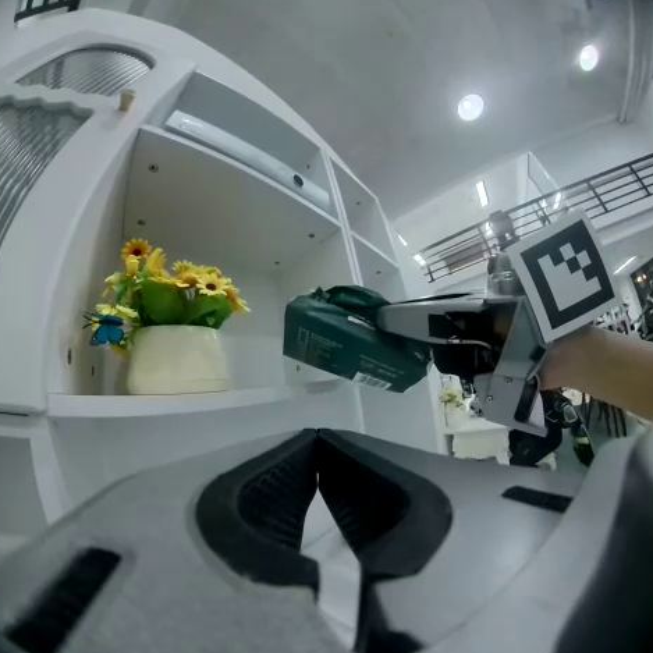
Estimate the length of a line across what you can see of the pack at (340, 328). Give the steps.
True size ~ 15.3 cm
Edge pixels: (285, 310), (430, 358)
Apparent size = sqrt((430 - 285)**2 + (358 - 310)**2) = 153 px
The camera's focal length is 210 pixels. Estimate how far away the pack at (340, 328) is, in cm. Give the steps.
Depth = focal length * true size / apparent size = 210 * 15.3 / 153 = 21.0 cm
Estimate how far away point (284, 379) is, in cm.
51.6
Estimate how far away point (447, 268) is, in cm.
395.0
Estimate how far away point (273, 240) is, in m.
0.43
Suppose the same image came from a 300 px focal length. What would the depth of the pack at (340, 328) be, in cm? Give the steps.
Depth = focal length * true size / apparent size = 300 * 15.3 / 153 = 30.0 cm
